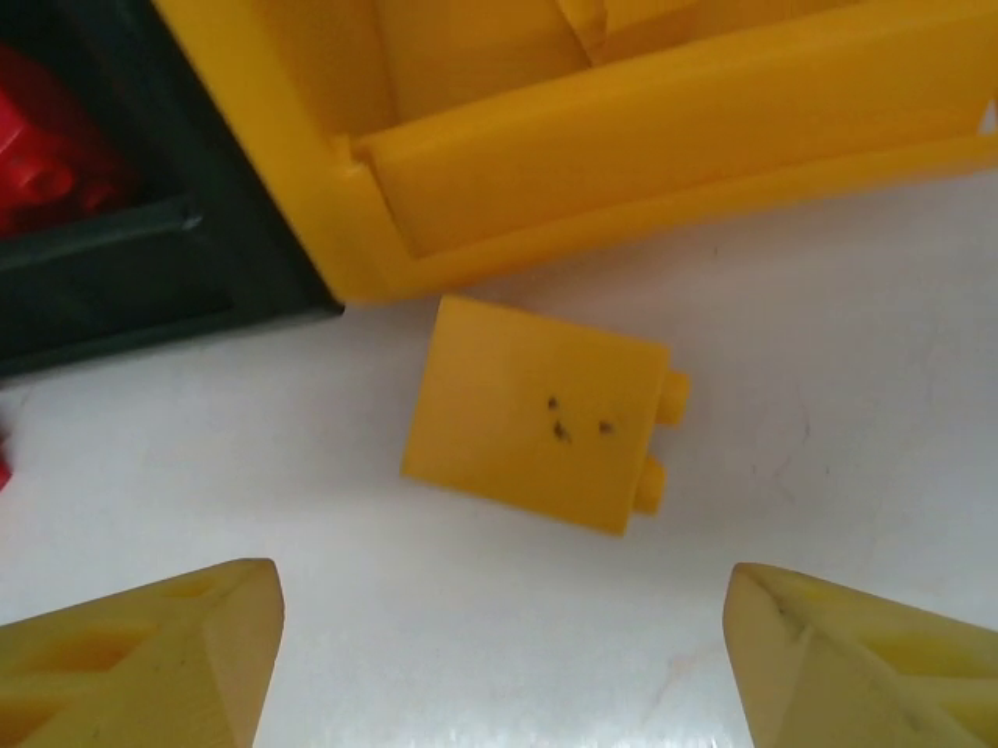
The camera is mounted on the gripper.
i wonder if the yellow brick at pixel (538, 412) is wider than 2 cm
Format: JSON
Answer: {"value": true}
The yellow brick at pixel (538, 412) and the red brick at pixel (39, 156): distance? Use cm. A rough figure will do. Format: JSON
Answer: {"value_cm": 11}
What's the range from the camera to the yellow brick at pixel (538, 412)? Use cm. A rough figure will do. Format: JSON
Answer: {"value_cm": 10}
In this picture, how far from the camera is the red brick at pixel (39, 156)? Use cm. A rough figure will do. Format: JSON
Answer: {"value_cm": 12}
